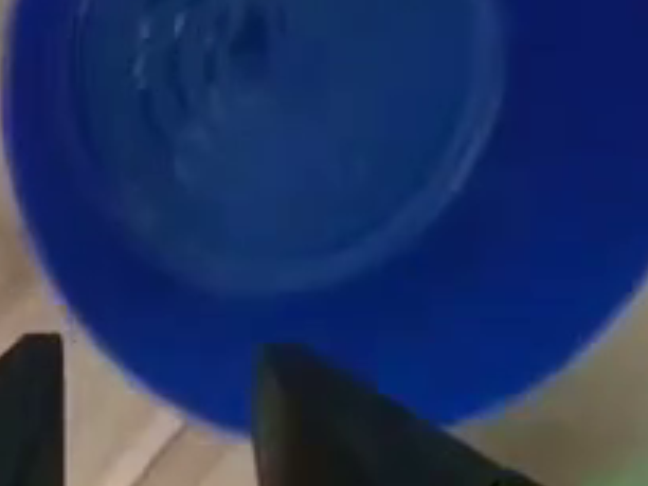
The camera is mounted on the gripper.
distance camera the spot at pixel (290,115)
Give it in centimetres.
Approx. 20.7 cm

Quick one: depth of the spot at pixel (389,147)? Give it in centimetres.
Approx. 21.6 cm

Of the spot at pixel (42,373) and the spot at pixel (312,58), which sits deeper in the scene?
The spot at pixel (312,58)

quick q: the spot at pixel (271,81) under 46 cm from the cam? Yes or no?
Yes

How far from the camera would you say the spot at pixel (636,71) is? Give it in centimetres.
Approx. 19.4 cm

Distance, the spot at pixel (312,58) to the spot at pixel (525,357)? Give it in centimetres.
Approx. 6.8 cm

